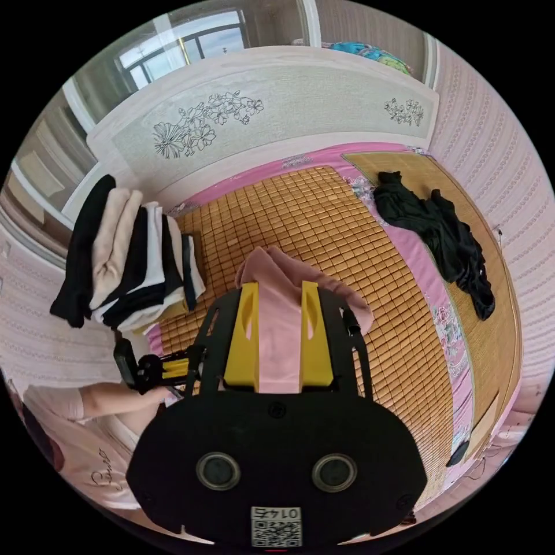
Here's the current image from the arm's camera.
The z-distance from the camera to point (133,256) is 0.238 metres.
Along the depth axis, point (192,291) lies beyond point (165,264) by 0.088 metres.
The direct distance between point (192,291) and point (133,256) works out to 0.179 metres.
